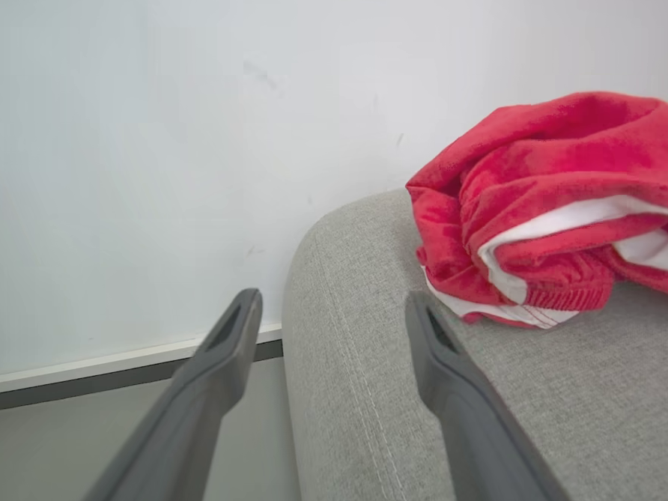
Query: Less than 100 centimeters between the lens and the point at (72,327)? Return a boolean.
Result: True
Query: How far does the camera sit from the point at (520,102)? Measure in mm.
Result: 480
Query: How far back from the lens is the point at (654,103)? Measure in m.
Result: 0.16
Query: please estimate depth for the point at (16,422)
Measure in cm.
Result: 52
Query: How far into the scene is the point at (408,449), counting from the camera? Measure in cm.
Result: 16
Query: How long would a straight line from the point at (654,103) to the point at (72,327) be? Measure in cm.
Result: 65
